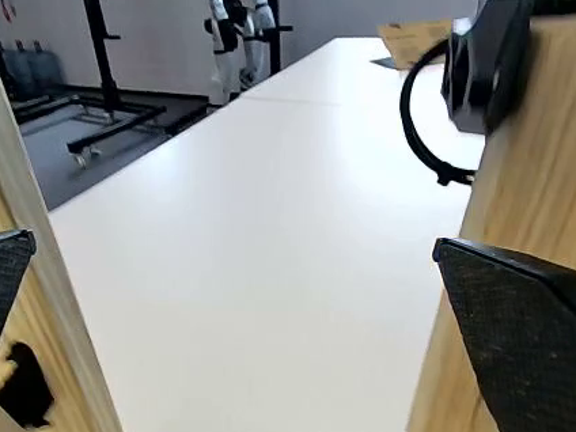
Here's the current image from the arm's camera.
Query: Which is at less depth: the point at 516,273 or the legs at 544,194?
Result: the point at 516,273
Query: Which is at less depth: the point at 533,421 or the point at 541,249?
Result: the point at 533,421
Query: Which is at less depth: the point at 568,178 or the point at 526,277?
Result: the point at 526,277
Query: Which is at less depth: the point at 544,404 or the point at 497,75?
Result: the point at 544,404
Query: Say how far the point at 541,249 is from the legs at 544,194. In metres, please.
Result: 0.016 metres
